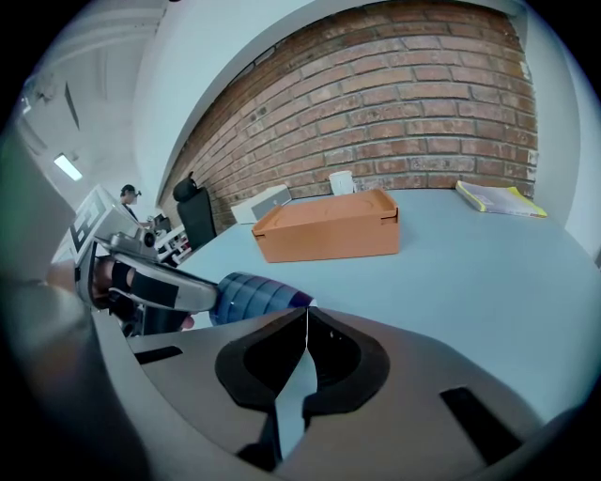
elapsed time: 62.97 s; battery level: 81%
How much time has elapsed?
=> The elapsed time is 62.97 s.
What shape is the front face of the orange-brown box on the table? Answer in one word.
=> Rectangular
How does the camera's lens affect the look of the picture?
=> The wide-angle lens bends straight lines into curves and leaves dark corners around the picture.
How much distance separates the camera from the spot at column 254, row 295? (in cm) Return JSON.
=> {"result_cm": 12.1}
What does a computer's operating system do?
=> It manages the computer's hardware and lets other programs run on it.
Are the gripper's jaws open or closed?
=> Closed or nearly closed
